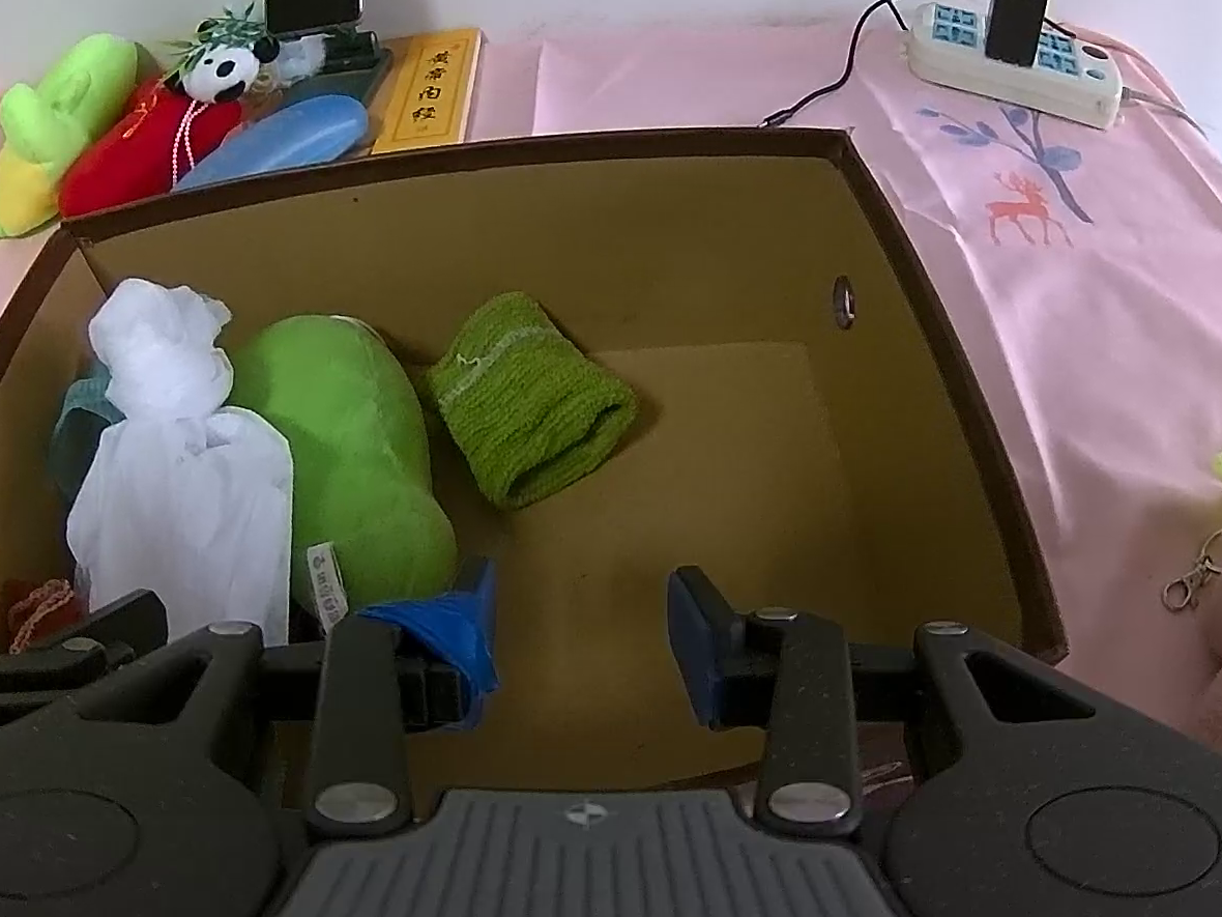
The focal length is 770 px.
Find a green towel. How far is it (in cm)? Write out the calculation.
Position in the image: (530, 412)
Edge pixels: (451, 346), (591, 472)
Size in pixels = √((591 − 451)² + (472 − 346)²) = 188 px
Physical size ≈ 6.7 cm
Depth = focal length × physical size ÷ size in pixels = 770 × 6.7 ÷ 188 = 27.4 cm
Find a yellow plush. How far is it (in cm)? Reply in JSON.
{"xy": [53, 118], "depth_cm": 37.8}
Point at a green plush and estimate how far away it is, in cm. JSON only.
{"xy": [323, 380], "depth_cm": 22.8}
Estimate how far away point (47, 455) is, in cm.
22.2
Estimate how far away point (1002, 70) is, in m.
0.422
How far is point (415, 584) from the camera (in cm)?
20.2
